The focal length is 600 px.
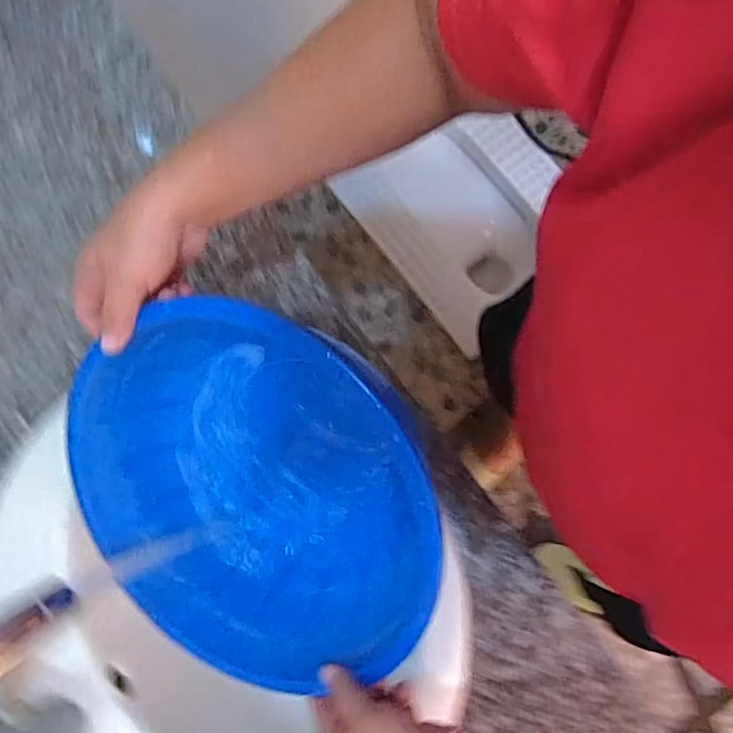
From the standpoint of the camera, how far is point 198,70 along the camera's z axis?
2.830 ft

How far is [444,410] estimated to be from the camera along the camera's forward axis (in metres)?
1.176

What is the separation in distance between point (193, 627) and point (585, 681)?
34.9 cm

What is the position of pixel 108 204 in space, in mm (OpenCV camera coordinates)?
(-281, -176, 654)

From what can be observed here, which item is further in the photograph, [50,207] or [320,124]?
[50,207]

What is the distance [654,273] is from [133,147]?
60.2 cm

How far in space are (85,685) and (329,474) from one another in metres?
0.290

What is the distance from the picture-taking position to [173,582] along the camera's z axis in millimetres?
518

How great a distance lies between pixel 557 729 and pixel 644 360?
41.9cm

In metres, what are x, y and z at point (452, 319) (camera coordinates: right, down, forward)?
(0.172, -0.095, 1.203)

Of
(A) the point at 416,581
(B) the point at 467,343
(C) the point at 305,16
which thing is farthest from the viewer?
(B) the point at 467,343

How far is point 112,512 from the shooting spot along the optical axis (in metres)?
0.515

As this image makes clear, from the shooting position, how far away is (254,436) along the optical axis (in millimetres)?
544

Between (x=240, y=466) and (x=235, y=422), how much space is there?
4.2cm

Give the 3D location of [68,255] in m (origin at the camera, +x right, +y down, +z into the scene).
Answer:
(-0.319, -0.119, 0.645)

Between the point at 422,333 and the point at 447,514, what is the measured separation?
0.649m

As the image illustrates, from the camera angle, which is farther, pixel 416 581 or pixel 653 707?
pixel 653 707

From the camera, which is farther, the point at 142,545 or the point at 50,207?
the point at 50,207

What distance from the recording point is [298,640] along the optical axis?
19.52 inches

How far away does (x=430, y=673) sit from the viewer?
0.534 m

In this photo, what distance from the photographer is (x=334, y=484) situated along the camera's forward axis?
52.6 cm

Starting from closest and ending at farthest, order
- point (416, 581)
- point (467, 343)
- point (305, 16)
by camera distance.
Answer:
1. point (416, 581)
2. point (305, 16)
3. point (467, 343)

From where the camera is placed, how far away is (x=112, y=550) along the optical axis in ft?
1.673
